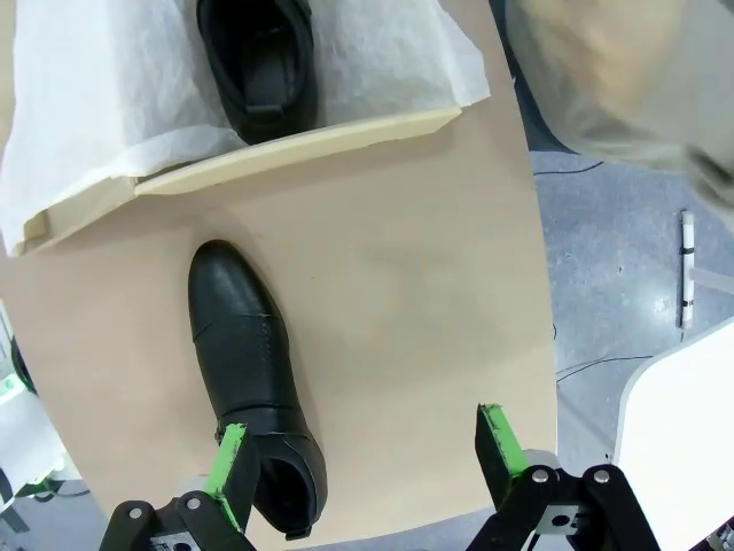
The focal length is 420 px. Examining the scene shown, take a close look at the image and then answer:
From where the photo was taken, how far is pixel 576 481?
3.60 inches

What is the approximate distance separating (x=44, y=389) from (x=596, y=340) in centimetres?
159.7

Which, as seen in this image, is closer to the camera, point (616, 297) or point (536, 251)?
point (536, 251)

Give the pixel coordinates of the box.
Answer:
(298, 145)

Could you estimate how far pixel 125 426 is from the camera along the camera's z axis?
0.399 meters

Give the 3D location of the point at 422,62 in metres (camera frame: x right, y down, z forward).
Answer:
(0.035, -0.136, 0.230)

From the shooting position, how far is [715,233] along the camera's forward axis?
129.5 cm

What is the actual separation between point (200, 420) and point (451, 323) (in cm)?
27.6

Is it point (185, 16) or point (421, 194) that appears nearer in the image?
point (185, 16)

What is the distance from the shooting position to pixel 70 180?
230 mm

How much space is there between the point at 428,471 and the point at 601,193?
4.011 feet

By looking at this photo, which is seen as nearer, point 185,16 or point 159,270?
point 185,16

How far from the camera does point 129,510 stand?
8.4 centimetres

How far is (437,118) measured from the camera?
0.806 ft

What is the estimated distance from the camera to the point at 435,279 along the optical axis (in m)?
0.380

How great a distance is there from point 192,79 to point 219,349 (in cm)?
21.4

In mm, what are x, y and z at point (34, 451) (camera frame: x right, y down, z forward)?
(-494, 250, 446)

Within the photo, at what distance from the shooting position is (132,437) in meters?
0.402
